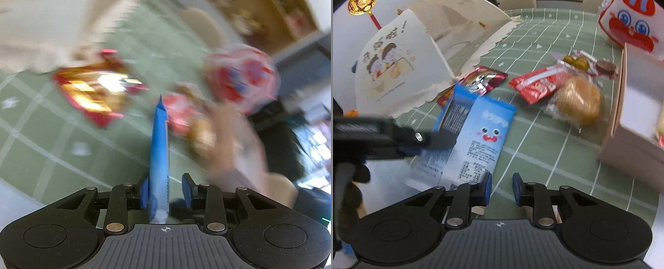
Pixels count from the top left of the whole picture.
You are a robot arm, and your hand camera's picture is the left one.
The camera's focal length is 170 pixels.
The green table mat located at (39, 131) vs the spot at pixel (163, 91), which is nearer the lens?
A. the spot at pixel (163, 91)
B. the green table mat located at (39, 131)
B.

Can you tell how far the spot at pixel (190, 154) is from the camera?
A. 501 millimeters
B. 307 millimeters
B.

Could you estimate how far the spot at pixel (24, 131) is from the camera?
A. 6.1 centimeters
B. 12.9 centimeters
B.

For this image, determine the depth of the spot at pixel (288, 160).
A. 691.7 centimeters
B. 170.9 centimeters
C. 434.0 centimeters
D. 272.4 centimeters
B.

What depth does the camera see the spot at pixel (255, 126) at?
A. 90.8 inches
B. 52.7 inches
A.

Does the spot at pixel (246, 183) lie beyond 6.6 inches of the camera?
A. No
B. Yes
B.

